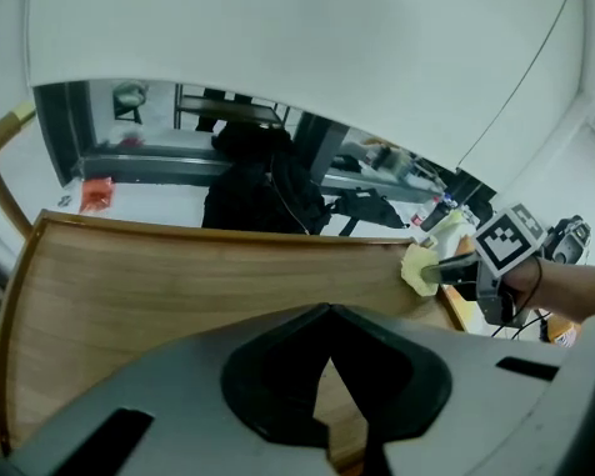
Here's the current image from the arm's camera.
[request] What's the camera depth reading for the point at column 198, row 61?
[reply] ~28.0 centimetres
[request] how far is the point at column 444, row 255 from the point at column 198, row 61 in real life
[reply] ~119.8 centimetres
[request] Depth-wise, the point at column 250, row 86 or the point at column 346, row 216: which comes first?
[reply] the point at column 250, row 86
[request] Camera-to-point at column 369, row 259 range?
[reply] ~30.1 centimetres
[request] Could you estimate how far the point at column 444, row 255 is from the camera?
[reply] ~80.2 centimetres
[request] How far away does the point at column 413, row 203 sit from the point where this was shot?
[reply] ~114.3 centimetres
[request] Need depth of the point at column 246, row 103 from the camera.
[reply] ~116.6 centimetres
